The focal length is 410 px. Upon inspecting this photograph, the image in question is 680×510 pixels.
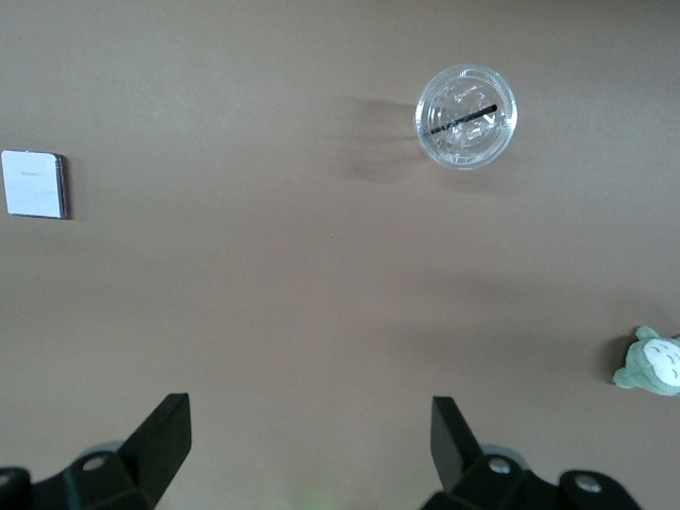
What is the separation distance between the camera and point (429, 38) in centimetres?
51.3

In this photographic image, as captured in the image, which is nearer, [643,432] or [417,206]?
[417,206]

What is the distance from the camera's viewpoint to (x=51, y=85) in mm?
534

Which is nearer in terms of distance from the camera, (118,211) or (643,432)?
(118,211)

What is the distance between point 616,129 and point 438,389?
0.432m

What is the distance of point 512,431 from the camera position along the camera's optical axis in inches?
24.69

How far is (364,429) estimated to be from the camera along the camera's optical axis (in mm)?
631

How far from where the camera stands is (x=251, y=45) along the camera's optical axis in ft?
1.702

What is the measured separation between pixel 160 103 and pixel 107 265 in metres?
0.239

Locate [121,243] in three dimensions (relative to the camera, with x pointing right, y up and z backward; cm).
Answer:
(-31.2, 1.8, -57.7)

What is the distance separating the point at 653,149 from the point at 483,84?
1.023 ft

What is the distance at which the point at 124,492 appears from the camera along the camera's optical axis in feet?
0.310

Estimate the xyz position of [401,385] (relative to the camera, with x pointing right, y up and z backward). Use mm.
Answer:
(87, -192, -614)

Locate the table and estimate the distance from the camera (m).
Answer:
[308, 431], 0.634 m

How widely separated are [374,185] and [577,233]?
28.7cm

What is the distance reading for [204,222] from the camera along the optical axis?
0.568 metres

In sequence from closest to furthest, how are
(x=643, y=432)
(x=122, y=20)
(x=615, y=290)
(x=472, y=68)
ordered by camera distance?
1. (x=472, y=68)
2. (x=122, y=20)
3. (x=615, y=290)
4. (x=643, y=432)

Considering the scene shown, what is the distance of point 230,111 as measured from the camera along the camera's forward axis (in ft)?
1.759
